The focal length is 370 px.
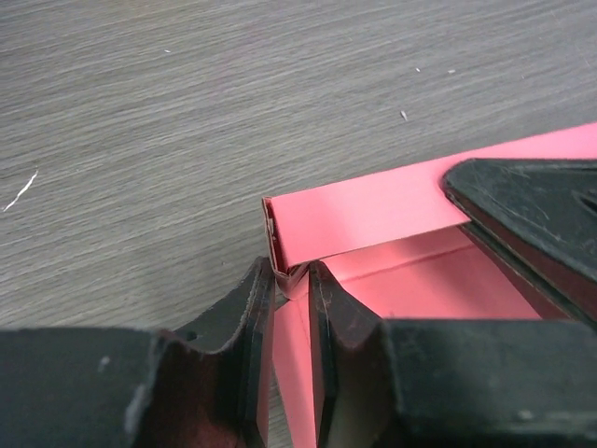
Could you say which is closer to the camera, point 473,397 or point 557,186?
point 473,397

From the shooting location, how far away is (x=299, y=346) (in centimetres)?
17.8

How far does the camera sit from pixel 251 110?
0.210 m

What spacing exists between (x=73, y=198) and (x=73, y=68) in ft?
0.266

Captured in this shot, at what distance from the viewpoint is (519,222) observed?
10.2 cm

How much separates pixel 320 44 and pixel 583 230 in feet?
0.596

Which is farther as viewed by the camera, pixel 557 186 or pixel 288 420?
pixel 288 420

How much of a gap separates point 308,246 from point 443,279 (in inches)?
4.20

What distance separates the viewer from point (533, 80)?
8.94 inches

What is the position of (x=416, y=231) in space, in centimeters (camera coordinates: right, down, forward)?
(3.6, 0.2, 11.3)

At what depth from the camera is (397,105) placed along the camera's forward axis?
0.217 m

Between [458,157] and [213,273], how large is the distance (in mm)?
124

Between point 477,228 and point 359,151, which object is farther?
point 359,151

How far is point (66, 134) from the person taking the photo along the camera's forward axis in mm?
200

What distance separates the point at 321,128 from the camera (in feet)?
0.688

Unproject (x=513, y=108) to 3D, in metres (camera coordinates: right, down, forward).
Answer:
(0.130, -0.071, 0.221)

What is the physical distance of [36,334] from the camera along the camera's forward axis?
0.111ft
